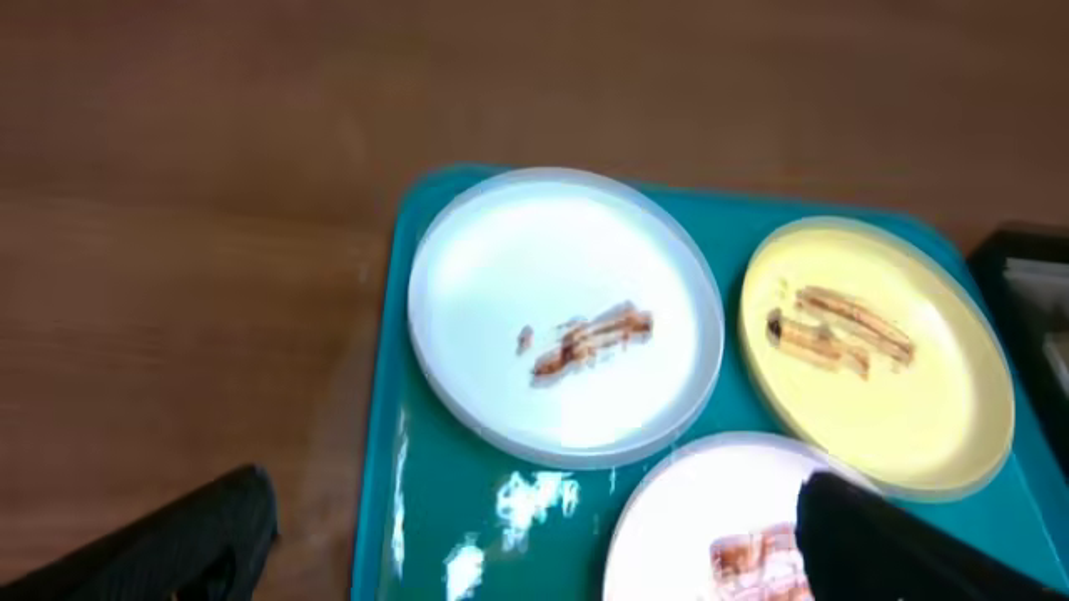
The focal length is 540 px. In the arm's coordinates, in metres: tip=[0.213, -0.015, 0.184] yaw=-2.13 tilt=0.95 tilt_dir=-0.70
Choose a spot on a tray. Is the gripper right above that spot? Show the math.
Tray: at (476, 518)
Spot straight below the gripper: (456, 550)
Offset right in the image: about 0.008 m
Offset up in the image: about 0.015 m
Image right, in the arm's axes = (cos(yaw), sin(yaw)) = (cos(-2.13), sin(-2.13)) = (-0.531, -0.848)
Image up, in the arm's axes = (-sin(yaw), cos(yaw)) = (0.848, -0.531)
Move = offset right * image right + offset up * image up = 0.008 * (-0.531, -0.848) + 0.015 * (0.848, -0.531) = (0.008, -0.015) m
Goal = tip + move = (0.213, -0.015) + (0.008, -0.015) = (0.221, -0.030) m
Length of the move = sqrt(0.008^2 + (-0.015)^2) = 0.017 m
Lined up (within 0.02 m)? 0.017 < 0.02, so yes
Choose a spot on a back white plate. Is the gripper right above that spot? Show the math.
Back white plate: at (565, 309)
Spot straight below the gripper: (456, 550)
Offset right in the image: about 0.054 m
Offset up in the image: about 0.136 m
Image right, in the arm's axes = (cos(yaw), sin(yaw)) = (cos(-2.13), sin(-2.13)) = (-0.531, -0.848)
Image up, in the arm's axes = (-sin(yaw), cos(yaw)) = (0.848, -0.531)
Move = offset right * image right + offset up * image up = 0.054 * (-0.531, -0.848) + 0.136 * (0.848, -0.531) = (0.087, -0.118) m
Goal = tip + move = (0.213, -0.015) + (0.087, -0.118) = (0.300, -0.133) m
Length of the move = sqrt(0.087^2 + (-0.118)^2) = 0.147 m
Lined up (within 0.02 m)? 0.147 >= 0.02, so no
